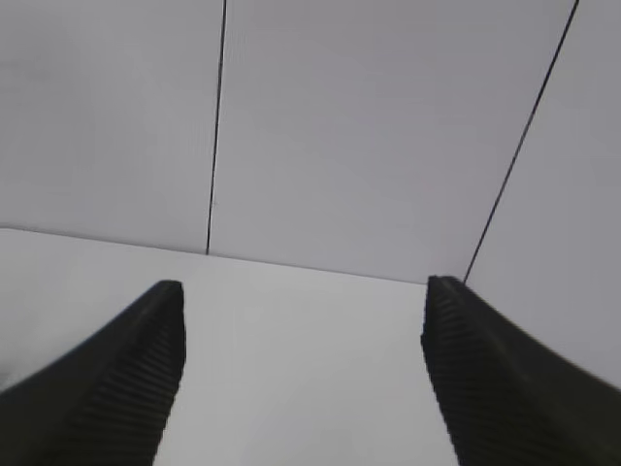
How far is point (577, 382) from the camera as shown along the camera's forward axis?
0.245 ft

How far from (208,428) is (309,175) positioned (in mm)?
320

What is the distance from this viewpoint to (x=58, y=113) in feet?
1.95

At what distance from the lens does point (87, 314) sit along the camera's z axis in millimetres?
568

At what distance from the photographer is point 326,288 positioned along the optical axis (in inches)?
26.57

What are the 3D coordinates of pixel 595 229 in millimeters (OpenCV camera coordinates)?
(269, 14, 458)

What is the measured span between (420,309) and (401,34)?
36.3cm

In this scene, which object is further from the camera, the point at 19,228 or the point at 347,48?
the point at 19,228

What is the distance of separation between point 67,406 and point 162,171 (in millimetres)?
591

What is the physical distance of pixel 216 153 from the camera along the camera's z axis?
2.017 feet

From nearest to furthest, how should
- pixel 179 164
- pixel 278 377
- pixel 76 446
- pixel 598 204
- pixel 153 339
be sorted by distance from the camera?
1. pixel 76 446
2. pixel 153 339
3. pixel 598 204
4. pixel 278 377
5. pixel 179 164

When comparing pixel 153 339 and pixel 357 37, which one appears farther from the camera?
pixel 357 37

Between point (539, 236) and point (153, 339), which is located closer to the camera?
point (153, 339)

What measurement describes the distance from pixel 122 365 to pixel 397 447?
0.46m

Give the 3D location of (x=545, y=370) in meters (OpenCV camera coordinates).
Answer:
(0.038, 0.025, 0.078)

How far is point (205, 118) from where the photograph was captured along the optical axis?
1.941 feet

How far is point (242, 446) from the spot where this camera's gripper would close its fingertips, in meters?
0.39

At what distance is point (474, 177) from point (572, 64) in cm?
16.8

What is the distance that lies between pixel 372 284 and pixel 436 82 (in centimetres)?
29.9

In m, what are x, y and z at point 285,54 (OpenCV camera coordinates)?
(-0.031, -0.185, 0.551)

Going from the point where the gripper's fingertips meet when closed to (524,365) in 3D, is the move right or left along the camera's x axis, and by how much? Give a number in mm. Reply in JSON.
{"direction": "right", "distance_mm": 36}

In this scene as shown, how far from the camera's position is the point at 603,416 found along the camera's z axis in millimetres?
65

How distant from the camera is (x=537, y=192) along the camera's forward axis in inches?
21.86

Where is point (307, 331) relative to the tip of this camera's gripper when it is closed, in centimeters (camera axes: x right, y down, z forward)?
(-0.6, 12.0, 47.6)

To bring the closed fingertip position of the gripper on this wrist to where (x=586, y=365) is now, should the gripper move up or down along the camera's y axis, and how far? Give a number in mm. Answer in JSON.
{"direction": "down", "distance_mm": 117}

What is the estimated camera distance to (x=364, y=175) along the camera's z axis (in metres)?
0.62

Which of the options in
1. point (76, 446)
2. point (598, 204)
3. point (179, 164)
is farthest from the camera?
point (179, 164)
